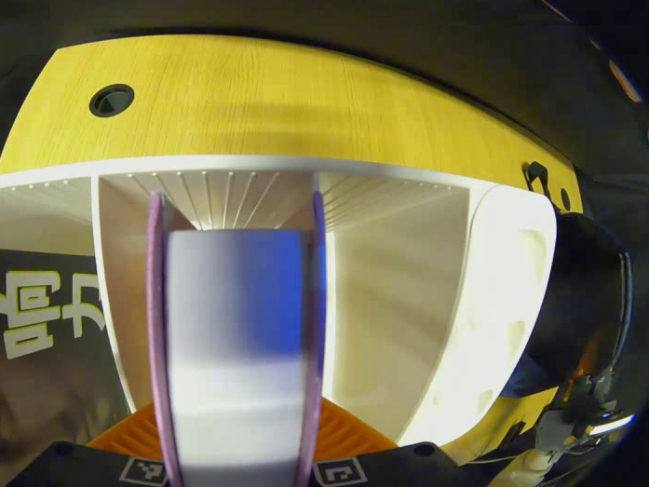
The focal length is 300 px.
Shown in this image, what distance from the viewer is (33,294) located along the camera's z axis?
0.089 meters

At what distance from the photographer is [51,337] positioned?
9.8 centimetres

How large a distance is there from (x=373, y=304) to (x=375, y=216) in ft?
0.260

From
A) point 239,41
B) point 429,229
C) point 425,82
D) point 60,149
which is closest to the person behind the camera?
point 429,229

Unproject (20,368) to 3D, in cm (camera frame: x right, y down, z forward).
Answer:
(-13.3, 6.5, 6.9)

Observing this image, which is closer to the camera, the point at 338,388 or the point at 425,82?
the point at 338,388

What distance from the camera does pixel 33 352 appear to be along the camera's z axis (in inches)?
3.19

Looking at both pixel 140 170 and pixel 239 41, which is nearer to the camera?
pixel 140 170

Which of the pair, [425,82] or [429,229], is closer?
[429,229]

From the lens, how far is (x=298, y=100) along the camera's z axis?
12.74 inches

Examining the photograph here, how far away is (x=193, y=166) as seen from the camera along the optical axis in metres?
0.093

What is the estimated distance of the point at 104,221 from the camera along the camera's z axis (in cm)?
9.0

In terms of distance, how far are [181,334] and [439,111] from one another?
0.475 m

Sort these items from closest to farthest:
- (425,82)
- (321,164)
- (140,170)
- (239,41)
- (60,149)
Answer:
(140,170), (321,164), (60,149), (239,41), (425,82)

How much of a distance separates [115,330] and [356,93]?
393 mm

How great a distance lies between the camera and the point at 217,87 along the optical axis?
0.292 metres

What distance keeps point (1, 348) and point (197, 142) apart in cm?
28.5

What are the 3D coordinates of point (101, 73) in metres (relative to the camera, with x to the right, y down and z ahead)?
(-0.258, -0.263, 0.241)

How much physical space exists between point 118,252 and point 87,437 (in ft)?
0.490

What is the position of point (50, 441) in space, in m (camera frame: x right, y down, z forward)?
(-0.133, 0.121, 0.069)

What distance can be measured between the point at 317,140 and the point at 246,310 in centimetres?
30.5

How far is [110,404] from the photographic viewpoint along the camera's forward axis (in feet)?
0.468

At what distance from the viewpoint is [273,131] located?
31.1cm
